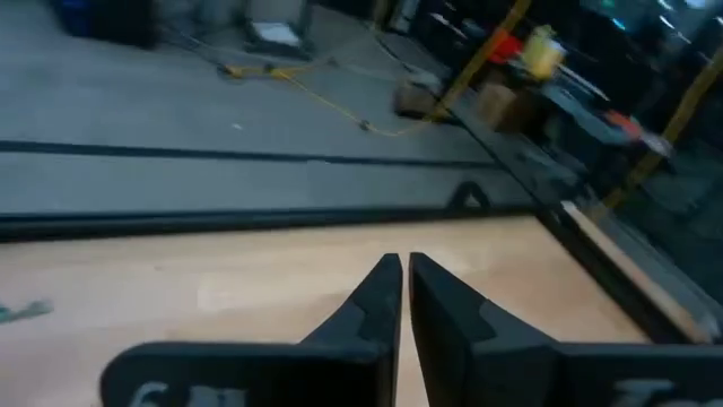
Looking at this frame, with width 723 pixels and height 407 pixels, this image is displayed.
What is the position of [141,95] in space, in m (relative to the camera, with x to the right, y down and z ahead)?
(-1.339, -0.676, 2.180)

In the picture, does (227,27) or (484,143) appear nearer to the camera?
(227,27)

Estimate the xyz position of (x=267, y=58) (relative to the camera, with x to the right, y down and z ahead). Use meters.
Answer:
(-0.863, -1.328, 3.232)

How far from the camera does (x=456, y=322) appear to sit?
0.064 metres

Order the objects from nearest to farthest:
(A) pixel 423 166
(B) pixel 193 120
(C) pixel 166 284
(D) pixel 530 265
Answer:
1. (C) pixel 166 284
2. (D) pixel 530 265
3. (B) pixel 193 120
4. (A) pixel 423 166

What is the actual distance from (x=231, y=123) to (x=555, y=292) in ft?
7.172

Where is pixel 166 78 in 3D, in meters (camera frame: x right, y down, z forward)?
(-1.320, -0.862, 2.420)

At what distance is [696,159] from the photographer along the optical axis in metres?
2.915

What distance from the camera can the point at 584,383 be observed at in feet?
0.115

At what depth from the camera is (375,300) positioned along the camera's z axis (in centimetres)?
7.3

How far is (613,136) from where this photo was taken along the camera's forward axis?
2429 mm

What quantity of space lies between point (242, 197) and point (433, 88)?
2865 millimetres

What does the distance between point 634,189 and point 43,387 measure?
13.270 ft

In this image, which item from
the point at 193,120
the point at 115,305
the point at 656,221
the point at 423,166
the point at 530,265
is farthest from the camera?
the point at 656,221

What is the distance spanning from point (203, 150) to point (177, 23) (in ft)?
5.080

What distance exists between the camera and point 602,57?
127.97 inches

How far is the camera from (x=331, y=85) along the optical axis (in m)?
3.340

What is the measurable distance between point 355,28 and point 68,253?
4.774 metres

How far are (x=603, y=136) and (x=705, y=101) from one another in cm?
117.5

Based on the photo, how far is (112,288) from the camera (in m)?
0.333

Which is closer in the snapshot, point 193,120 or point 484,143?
point 193,120

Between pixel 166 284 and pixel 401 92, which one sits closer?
pixel 166 284

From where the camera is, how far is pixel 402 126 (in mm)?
3294
